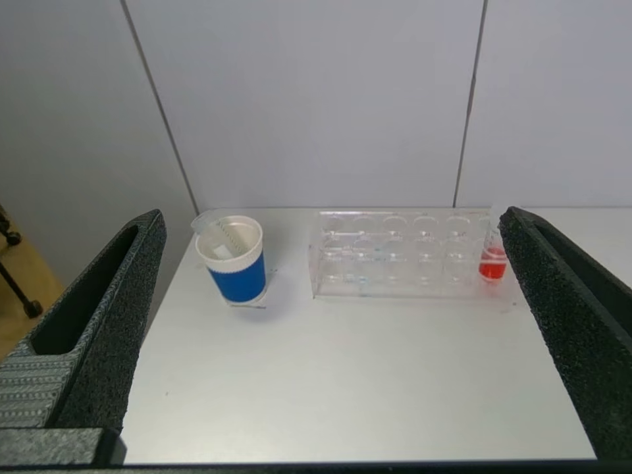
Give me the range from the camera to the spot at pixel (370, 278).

Around 54.9 centimetres.

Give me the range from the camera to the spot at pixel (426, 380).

Around 45.6 centimetres.

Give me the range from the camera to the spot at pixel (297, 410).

Around 44.2 centimetres.

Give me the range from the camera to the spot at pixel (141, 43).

Around 53.5 centimetres.

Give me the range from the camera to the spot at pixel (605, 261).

Around 56.2 centimetres.

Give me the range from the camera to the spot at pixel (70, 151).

Around 68.9 centimetres.

